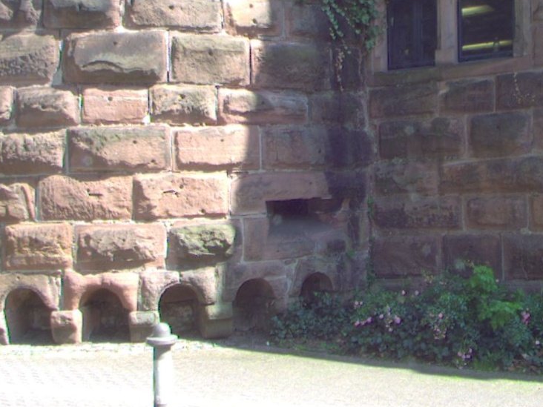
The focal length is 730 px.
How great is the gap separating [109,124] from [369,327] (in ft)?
10.0

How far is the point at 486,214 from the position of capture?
7201 millimetres

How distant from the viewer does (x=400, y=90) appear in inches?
308

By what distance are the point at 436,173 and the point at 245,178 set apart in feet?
6.64

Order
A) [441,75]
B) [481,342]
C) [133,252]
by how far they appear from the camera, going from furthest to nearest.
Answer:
[441,75], [133,252], [481,342]

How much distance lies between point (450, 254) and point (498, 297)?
97 cm

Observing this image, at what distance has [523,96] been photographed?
698cm

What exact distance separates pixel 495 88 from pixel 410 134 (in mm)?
1018

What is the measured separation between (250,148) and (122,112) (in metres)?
1.22

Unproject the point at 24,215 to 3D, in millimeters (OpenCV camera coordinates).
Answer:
(-2257, 107, 7026)

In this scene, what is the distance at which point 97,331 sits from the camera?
7393 mm

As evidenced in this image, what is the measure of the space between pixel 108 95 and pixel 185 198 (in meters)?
1.15

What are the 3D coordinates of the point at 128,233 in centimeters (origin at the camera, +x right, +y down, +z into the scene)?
(-131, 27, 694)

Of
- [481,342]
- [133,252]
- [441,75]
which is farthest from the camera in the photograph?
[441,75]

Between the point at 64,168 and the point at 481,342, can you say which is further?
the point at 64,168

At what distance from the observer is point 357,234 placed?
7921 millimetres

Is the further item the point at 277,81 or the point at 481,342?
the point at 277,81

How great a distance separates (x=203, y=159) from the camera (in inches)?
278

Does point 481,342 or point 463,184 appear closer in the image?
point 481,342

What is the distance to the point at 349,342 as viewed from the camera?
7.16 metres

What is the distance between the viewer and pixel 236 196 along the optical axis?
7190mm

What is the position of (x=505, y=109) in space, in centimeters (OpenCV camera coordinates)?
(234, -91, 710)

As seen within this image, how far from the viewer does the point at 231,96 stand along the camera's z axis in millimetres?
7154
